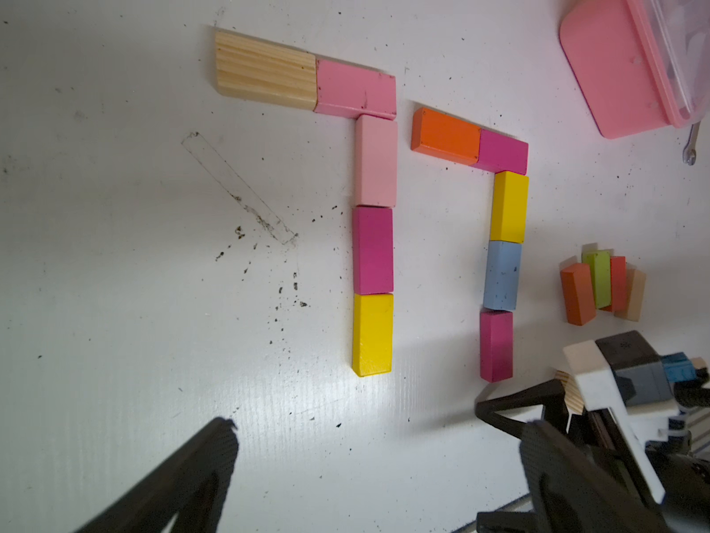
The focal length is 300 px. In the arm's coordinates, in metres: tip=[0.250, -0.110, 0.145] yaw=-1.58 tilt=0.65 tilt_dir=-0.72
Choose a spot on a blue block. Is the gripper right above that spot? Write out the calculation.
Blue block: pixel (504, 252)
Where the gripper would land: (298, 340)
Offset right in the picture ≈ 0.184 m
Offset up in the picture ≈ 0.063 m
Picture right, in the arm's axes = (cos(yaw), sin(yaw)) = (cos(-1.58), sin(-1.58)) = (-0.009, -1.000)
Picture up, in the arm's axes = (-sin(yaw), cos(yaw)) = (1.000, -0.009)
Move = offset right × picture right + offset up × picture up = 0.184 × (-0.009, -1.000) + 0.063 × (1.000, -0.009) = (0.061, -0.185) m
Target = tip + move = (0.250, -0.110) + (0.061, -0.185) = (0.311, -0.295) m
Distance to move = √(0.061² + (-0.185)²) = 0.195 m
Lined up (within 0.02 m)? 0.195 ≥ 0.02, so no
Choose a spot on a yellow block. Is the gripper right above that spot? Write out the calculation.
Yellow block: pixel (374, 306)
Where the gripper would land: (298, 340)
Offset right in the picture ≈ 0.053 m
Offset up in the picture ≈ 0.022 m
Picture right, in the arm's axes = (cos(yaw), sin(yaw)) = (cos(-1.58), sin(-1.58)) = (-0.009, -1.000)
Picture up, in the arm's axes = (-sin(yaw), cos(yaw)) = (1.000, -0.009)
Move = offset right × picture right + offset up × picture up = 0.053 × (-0.009, -1.000) + 0.022 × (1.000, -0.009) = (0.022, -0.053) m
Target = tip + move = (0.250, -0.110) + (0.022, -0.053) = (0.272, -0.163) m
Distance to move = √(0.022² + (-0.053)²) = 0.057 m
Lined up (within 0.02 m)? 0.057 ≥ 0.02, so no
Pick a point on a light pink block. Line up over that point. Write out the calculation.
Light pink block: pixel (356, 91)
Where the gripper would land: (298, 340)
Offset right in the picture ≈ 0.036 m
Offset up in the picture ≈ 0.167 m
Picture right, in the arm's axes = (cos(yaw), sin(yaw)) = (cos(-1.58), sin(-1.58)) = (-0.009, -1.000)
Picture up, in the arm's axes = (-sin(yaw), cos(yaw)) = (1.000, -0.009)
Move = offset right × picture right + offset up × picture up = 0.036 × (-0.009, -1.000) + 0.167 × (1.000, -0.009) = (0.167, -0.038) m
Target = tip + move = (0.250, -0.110) + (0.167, -0.038) = (0.417, -0.148) m
Distance to move = √(0.167² + (-0.038)²) = 0.171 m
Lined up before the move (within 0.02 m)? 0.171 ≥ 0.02, so no
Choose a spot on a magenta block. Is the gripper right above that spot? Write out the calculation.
Magenta block: pixel (495, 320)
Where the gripper would land: (298, 340)
Offset right in the picture ≈ 0.177 m
Offset up in the picture ≈ 0.003 m
Picture right, in the arm's axes = (cos(yaw), sin(yaw)) = (cos(-1.58), sin(-1.58)) = (-0.009, -1.000)
Picture up, in the arm's axes = (-sin(yaw), cos(yaw)) = (1.000, -0.009)
Move = offset right × picture right + offset up × picture up = 0.177 × (-0.009, -1.000) + 0.003 × (1.000, -0.009) = (0.001, -0.177) m
Target = tip + move = (0.250, -0.110) + (0.001, -0.177) = (0.251, -0.287) m
Distance to move = √(0.001² + (-0.177)²) = 0.177 m
Lined up (within 0.02 m)? 0.177 ≥ 0.02, so no
